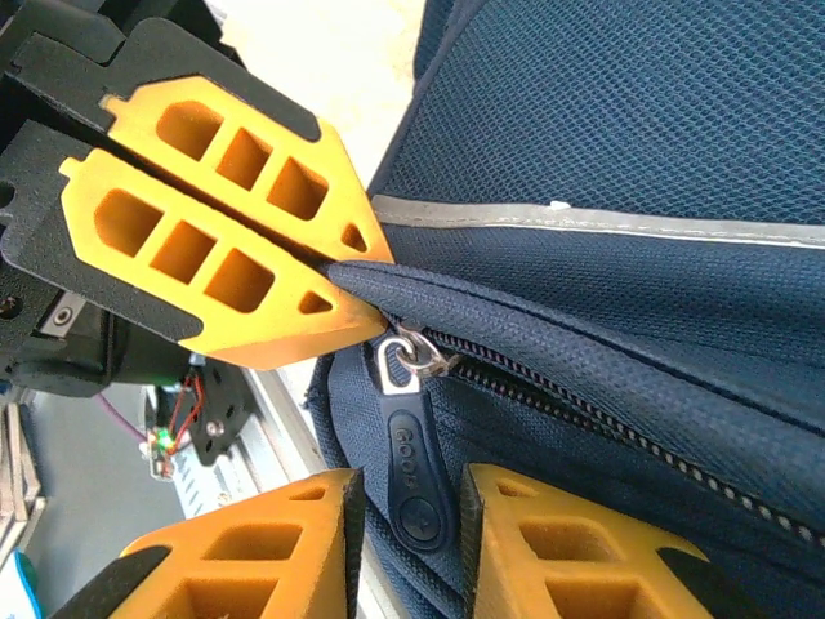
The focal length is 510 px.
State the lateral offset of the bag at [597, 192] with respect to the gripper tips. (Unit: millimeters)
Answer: 37 millimeters right
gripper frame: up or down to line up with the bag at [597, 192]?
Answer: up
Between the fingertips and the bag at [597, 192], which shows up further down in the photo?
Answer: the fingertips
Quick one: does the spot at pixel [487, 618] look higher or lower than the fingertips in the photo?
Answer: lower
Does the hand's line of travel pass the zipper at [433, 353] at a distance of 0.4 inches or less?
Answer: no
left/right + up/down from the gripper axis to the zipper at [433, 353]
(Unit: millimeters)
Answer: 4 millimeters right; 23 millimeters up
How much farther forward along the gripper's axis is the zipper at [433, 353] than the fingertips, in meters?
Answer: approx. 0.011 meters
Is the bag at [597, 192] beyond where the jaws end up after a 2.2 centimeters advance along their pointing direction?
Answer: yes
